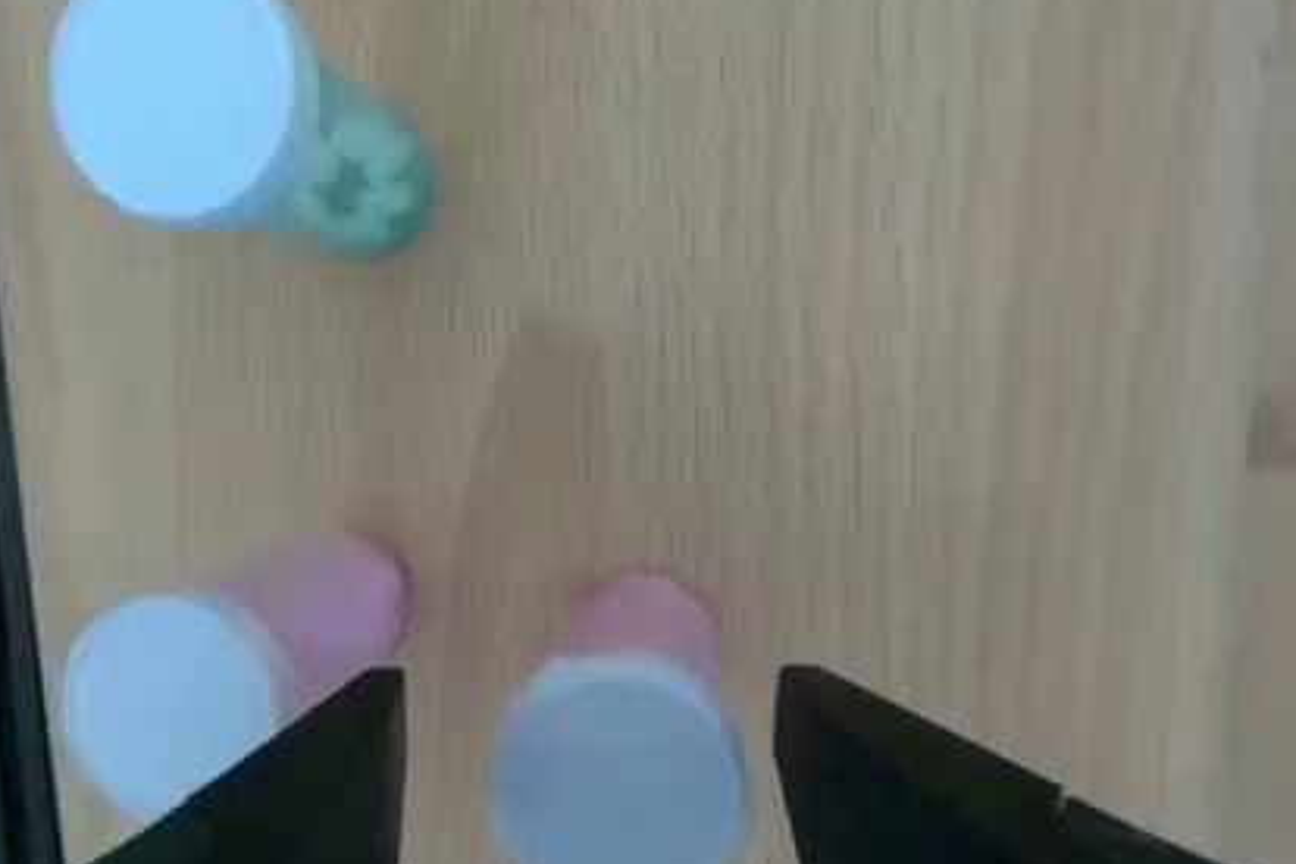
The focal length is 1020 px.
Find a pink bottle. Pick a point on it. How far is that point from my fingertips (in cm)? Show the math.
Where the fingertips would meet: at (614, 718), depth: about 10.9 cm
Pink bottle: at (615, 749), depth: about 10.1 cm
Ahead = object depth - fingertip depth = 10.1 - 10.9 = -0.8 cm
Right of the fingertips: about -0.1 cm
Down from the fingertips: about 0.2 cm
Total distance = sqrt(ahead^2 + right^2 + down^2) = sqrt((-0.8)^2 + (-0.1)^2 + 0.2^2) = 0.8 cm
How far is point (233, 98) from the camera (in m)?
0.10
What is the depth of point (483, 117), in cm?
15.5
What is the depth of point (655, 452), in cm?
15.9
